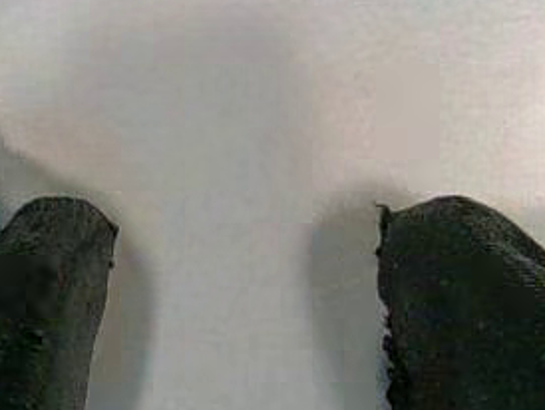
- Pixel (x=438, y=299) is how far from the camera (inches)?
- About 3.5in
- What's the camera's distance to pixel (x=410, y=44) (inches)?
- About 5.6in
- Can you tell how far pixel (x=480, y=114) is from the camera (inches)?
- About 5.2in
- Is distance camera to pixel (x=307, y=245) smaller than 10in? (yes/no)
- Yes
- Distance from pixel (x=172, y=257) to pixel (x=410, y=44) (inches)?
- About 2.2in
- Work out how far pixel (x=307, y=211) is from the camera's viewpoint. I need it in inches.
- About 5.4in
